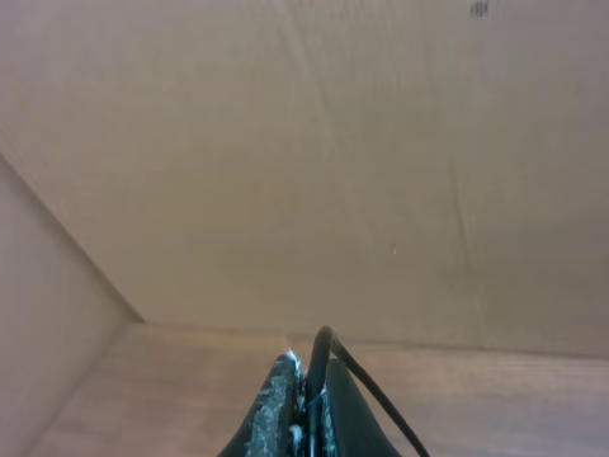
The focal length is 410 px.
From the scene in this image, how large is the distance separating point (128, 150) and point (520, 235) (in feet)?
1.91

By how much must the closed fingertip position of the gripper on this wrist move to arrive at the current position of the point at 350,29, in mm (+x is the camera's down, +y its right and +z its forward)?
(-235, 43, 317)

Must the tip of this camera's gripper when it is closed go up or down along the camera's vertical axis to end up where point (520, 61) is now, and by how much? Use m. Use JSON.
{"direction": "up", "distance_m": 0.190}

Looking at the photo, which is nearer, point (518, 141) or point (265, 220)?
point (518, 141)

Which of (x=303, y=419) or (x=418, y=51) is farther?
(x=418, y=51)

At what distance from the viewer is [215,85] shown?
517mm

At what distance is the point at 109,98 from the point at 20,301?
1.784 ft

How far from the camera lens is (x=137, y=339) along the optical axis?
1.04 m

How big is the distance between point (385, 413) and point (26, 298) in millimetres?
769

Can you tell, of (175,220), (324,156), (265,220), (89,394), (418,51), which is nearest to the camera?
(418,51)

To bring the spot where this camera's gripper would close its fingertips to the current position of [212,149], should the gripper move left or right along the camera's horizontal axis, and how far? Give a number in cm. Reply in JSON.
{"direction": "left", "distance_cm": 13.3}

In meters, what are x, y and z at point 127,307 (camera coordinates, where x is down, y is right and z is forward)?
(0.204, -0.454, 1.077)

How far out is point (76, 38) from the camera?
1.806ft

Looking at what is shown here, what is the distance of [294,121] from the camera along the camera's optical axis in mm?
507

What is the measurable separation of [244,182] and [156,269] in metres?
0.38

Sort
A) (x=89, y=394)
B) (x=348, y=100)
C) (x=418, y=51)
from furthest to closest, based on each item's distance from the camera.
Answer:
(x=89, y=394), (x=348, y=100), (x=418, y=51)

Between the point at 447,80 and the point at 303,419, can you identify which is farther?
the point at 447,80

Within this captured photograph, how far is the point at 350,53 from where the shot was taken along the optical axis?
42.7 centimetres

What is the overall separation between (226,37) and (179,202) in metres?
0.31

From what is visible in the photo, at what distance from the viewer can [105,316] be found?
103.9 cm

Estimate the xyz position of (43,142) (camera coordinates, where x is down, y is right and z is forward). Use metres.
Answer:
(-0.148, -0.448, 0.721)

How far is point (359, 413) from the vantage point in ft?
0.22

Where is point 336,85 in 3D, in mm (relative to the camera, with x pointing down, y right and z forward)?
(-159, 37, 457)

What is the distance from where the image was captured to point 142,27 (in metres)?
0.50

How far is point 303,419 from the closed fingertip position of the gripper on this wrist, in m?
0.02

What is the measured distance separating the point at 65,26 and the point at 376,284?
566mm

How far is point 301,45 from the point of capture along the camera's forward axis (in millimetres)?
441
